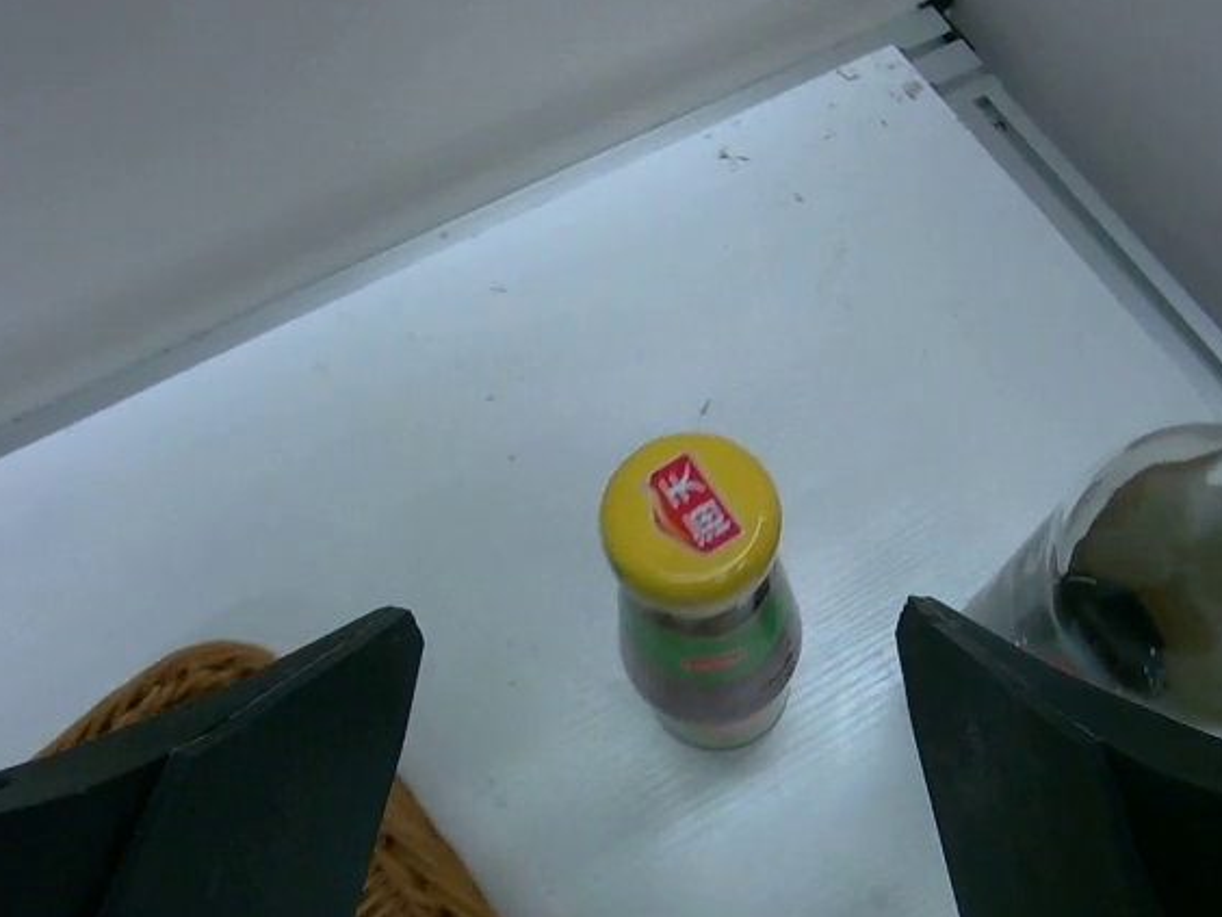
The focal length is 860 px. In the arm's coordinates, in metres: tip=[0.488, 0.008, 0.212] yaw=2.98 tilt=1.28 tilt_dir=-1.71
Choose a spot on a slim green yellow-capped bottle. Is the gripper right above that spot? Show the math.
Slim green yellow-capped bottle: pixel (696, 582)
Spot straight below the gripper: (679, 675)
Offset right in the picture ≈ 0.007 m
Offset up in the picture ≈ 0.006 m
Picture right, in the arm's axes = (cos(yaw), sin(yaw)) = (cos(2.98), sin(2.98)) = (-0.987, 0.161)
Picture up, in the arm's axes = (-sin(yaw), cos(yaw)) = (-0.161, -0.987)
Move = offset right · picture right + offset up · picture up = 0.007 · (-0.987, 0.161) + 0.006 · (-0.161, -0.987) = (-0.008, -0.005) m
Goal = tip + move = (0.488, 0.008) + (-0.008, -0.005) = (0.480, 0.003) m
Length of the move = √((-0.008)² + (-0.005)²) = 0.009 m
Lined up (within 0.02 m)? 0.009 < 0.02, so yes
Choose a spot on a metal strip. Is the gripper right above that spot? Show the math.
Metal strip: pixel (1073, 178)
Spot straight below the gripper: (679, 675)
Offset right in the picture ≈ 0.184 m
Offset up in the picture ≈ 0.276 m
Picture right, in the arm's axes = (cos(yaw), sin(yaw)) = (cos(2.98), sin(2.98)) = (-0.987, 0.161)
Picture up, in the arm's axes = (-sin(yaw), cos(yaw)) = (-0.161, -0.987)
Move = offset right · picture right + offset up · picture up = 0.184 · (-0.987, 0.161) + 0.276 · (-0.161, -0.987) = (-0.226, -0.243) m
Goal = tip + move = (0.488, 0.008) + (-0.226, -0.243) = (0.262, -0.235) m
Length of the move = √((-0.226)² + (-0.243)²) = 0.332 m
Lined up (within 0.02 m)? 0.332 ≥ 0.02, so no
